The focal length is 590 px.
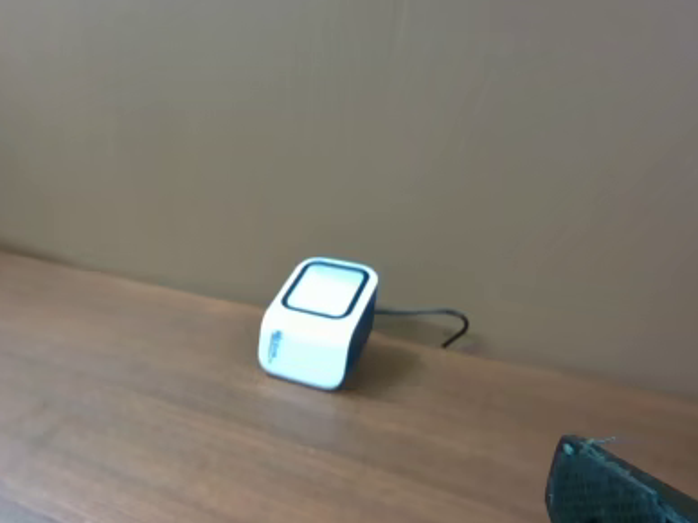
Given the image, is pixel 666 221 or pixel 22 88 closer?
pixel 666 221

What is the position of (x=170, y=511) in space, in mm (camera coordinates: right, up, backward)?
(-120, -168, -381)

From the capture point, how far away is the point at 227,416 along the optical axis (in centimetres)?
49.2

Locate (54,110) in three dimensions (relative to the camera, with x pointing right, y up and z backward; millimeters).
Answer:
(-408, 210, -758)

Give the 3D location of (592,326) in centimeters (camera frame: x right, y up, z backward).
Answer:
(23.7, -6.4, -61.4)

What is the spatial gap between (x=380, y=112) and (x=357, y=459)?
351 millimetres

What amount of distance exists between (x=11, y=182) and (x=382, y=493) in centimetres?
72.1

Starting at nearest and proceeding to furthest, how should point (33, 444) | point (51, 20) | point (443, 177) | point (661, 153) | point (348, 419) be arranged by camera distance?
point (33, 444) < point (348, 419) < point (661, 153) < point (443, 177) < point (51, 20)

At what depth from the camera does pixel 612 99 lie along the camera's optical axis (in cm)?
55.4

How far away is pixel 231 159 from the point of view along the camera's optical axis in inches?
27.25

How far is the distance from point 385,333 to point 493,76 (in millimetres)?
298

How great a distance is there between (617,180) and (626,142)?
35 millimetres

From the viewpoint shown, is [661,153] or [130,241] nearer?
[661,153]

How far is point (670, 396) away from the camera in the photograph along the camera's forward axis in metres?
0.596

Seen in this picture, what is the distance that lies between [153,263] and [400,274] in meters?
0.339

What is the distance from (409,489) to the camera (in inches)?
16.99

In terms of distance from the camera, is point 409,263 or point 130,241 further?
point 130,241

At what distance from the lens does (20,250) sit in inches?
33.45

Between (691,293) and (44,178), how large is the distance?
799mm

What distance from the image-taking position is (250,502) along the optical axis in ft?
1.312

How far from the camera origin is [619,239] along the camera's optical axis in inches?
23.03

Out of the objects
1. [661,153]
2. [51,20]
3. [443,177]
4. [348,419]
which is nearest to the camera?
[348,419]

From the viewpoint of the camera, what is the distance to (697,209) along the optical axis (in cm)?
55.9
